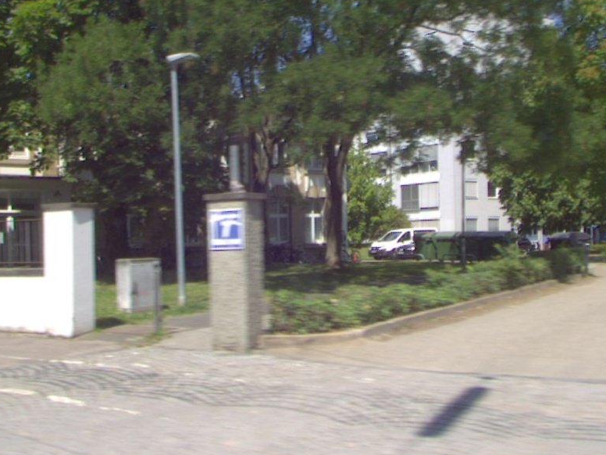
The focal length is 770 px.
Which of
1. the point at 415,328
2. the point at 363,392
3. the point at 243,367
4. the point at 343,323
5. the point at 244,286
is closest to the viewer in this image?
the point at 363,392

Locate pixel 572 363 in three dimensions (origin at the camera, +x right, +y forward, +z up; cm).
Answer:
(301, 880, -148)

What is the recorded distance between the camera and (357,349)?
9.75 meters

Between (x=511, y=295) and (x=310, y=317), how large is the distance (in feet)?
28.0

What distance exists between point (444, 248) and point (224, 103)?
20.3 metres

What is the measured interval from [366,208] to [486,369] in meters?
47.3

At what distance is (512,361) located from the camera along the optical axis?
9012mm

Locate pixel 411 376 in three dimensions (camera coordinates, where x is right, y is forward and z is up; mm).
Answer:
(1161, 8302, -1540)

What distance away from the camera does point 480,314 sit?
14.0 meters

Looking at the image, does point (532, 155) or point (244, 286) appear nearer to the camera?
point (244, 286)

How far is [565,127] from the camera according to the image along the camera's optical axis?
798 inches

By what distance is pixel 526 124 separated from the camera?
2000cm

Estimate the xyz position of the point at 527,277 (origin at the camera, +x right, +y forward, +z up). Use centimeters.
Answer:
(551, 1929, -121)

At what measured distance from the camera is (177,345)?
1032 cm

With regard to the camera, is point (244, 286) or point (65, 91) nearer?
point (244, 286)

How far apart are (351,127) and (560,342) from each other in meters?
6.53

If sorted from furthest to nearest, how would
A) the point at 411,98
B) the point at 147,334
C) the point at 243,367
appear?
1. the point at 411,98
2. the point at 147,334
3. the point at 243,367

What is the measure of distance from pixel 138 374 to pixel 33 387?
45.9 inches

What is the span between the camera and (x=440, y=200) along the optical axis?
66168 mm

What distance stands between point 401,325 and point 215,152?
26.8 feet

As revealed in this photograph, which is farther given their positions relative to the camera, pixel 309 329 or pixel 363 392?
pixel 309 329

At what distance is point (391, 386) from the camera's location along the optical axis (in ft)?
25.4

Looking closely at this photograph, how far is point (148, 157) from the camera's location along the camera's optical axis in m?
20.1
